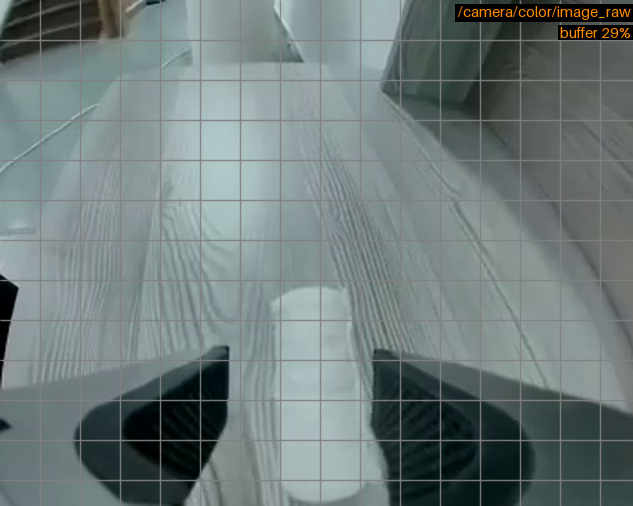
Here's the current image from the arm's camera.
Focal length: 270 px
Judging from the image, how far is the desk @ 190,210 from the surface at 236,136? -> 89 millimeters
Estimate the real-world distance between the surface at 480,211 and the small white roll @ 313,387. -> 199 millimeters
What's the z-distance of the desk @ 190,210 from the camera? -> 175 millimeters
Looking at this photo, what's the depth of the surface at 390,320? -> 159 millimeters
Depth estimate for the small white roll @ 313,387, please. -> 135 millimeters
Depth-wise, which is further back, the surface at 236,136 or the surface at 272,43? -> the surface at 272,43
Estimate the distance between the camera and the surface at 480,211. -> 219 millimeters
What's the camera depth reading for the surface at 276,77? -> 284 millimeters
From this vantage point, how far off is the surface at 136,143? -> 199 millimeters
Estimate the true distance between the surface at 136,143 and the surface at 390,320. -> 250 millimeters
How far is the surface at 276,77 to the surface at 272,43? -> 723 millimeters
